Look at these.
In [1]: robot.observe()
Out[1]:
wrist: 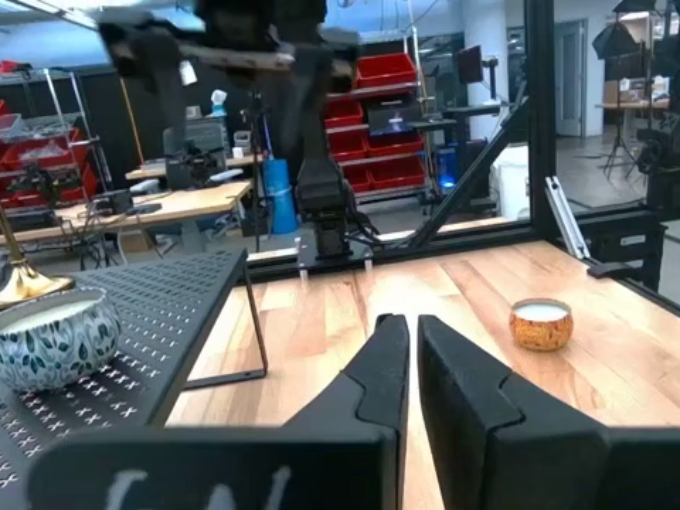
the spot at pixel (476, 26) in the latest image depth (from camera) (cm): 394
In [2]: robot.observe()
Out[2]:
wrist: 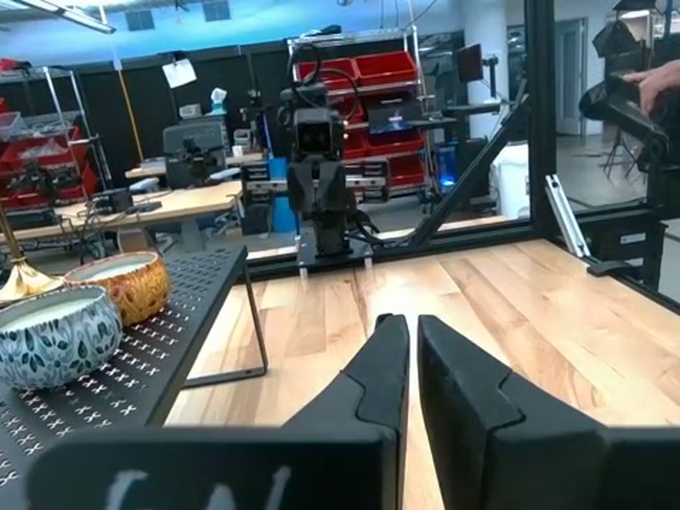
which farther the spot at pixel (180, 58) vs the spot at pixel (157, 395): spot at pixel (180, 58)
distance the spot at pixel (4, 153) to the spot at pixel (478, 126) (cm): 368
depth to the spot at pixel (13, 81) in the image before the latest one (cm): 381
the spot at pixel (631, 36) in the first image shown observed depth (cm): 366
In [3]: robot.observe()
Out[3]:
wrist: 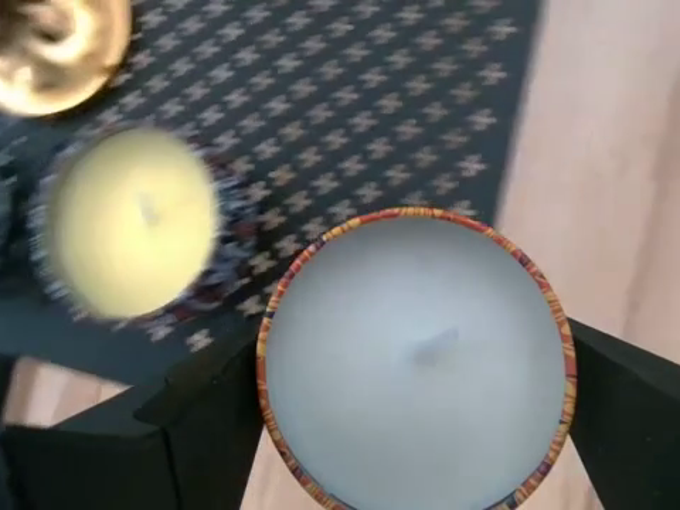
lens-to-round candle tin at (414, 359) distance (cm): 8
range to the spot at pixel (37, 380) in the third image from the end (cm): 23
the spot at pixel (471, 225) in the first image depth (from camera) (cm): 83
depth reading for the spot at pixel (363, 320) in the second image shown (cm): 57
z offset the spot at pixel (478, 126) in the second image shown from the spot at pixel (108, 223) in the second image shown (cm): 147
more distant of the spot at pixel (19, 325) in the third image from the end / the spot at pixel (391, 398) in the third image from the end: spot at pixel (19, 325) in the third image from the end
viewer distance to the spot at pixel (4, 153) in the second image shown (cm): 372
